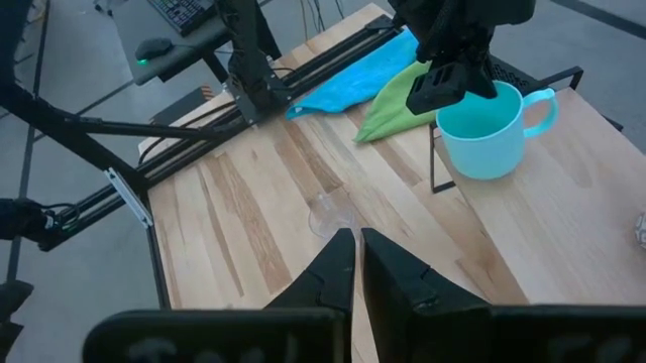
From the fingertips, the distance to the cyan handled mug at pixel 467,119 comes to 34.4cm.
